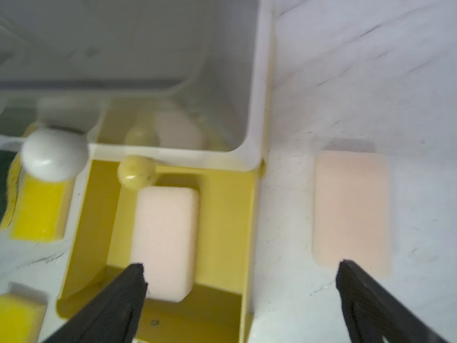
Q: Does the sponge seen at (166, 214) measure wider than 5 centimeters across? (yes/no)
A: yes
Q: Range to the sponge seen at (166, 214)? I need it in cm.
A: 25.0 centimeters
